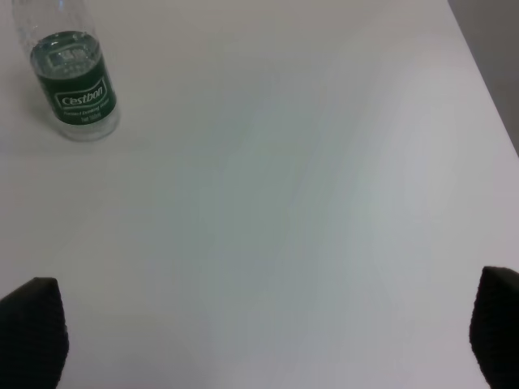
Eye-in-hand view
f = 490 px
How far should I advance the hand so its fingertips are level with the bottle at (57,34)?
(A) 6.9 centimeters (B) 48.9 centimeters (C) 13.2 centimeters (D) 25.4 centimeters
D
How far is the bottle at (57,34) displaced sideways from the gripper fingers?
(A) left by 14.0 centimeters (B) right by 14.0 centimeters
A
